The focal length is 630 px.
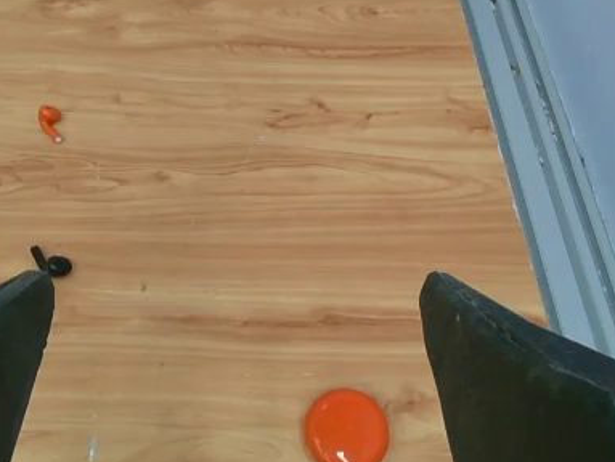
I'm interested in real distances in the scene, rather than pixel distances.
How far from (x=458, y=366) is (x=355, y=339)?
28.4cm

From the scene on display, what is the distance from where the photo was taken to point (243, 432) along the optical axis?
0.37 m

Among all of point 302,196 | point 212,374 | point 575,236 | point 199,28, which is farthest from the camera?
point 199,28

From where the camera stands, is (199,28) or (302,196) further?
(199,28)

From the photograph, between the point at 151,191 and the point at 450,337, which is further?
the point at 151,191

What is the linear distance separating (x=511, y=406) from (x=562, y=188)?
0.45 meters

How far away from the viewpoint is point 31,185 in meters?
0.43

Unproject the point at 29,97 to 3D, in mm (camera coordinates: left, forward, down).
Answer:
(219, 473, -106)

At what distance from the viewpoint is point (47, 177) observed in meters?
0.44

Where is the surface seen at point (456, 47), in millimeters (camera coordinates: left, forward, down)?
(-131, 554, -162)

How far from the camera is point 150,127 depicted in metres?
0.47

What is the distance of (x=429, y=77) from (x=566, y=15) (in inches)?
6.47

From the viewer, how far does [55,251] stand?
1.354 feet

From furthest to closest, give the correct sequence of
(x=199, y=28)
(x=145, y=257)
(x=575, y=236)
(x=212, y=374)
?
1. (x=199, y=28)
2. (x=575, y=236)
3. (x=145, y=257)
4. (x=212, y=374)

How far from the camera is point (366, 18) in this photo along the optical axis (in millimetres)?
559

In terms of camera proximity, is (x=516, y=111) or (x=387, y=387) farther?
(x=516, y=111)

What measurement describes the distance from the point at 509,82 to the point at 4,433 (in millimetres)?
529

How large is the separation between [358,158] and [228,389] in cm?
20.1

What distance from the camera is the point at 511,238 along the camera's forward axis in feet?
1.52

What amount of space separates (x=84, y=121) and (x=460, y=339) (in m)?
0.41

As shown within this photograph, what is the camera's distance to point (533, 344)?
103 millimetres

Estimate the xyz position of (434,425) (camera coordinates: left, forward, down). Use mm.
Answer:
(-76, 389, 118)

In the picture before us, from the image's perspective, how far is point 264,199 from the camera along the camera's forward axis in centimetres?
45.3
